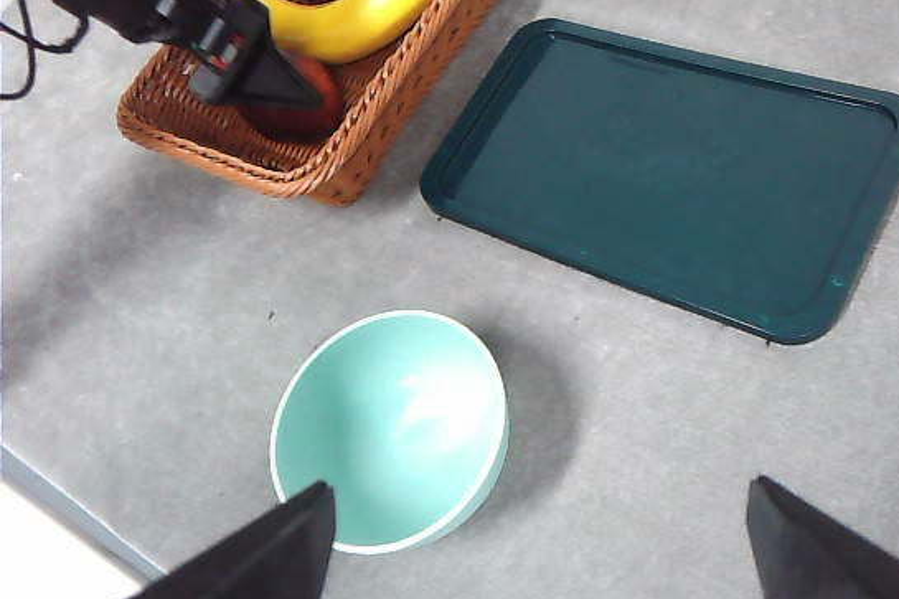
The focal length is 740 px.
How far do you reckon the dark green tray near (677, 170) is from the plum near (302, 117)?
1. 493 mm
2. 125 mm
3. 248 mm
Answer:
3
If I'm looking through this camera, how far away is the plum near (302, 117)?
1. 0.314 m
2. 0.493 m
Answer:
2
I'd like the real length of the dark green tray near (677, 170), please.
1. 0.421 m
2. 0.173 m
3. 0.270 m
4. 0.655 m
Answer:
3
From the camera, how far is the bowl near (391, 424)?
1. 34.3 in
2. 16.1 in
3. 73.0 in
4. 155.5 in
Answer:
2
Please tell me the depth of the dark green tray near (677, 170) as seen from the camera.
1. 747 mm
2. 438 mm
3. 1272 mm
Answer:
2
